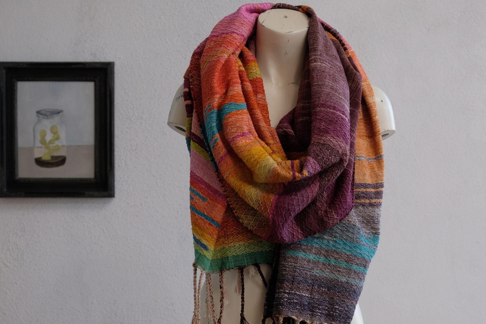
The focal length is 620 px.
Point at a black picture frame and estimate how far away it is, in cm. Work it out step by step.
Position in the image: (100, 129)
Edges: (54, 63), (57, 196)
Size in the image = √((57 − 54)² + (196 − 63)²) = 133 px
True size ≈ 31.4 cm
Depth = focal length × true size / size in the image = 620 × 31.4 / 133 = 146.4 cm
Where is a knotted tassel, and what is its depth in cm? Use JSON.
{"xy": [197, 304], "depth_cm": 90.3}
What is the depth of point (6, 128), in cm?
145.6
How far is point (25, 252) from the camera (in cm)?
146.5
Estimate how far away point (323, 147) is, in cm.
83.6
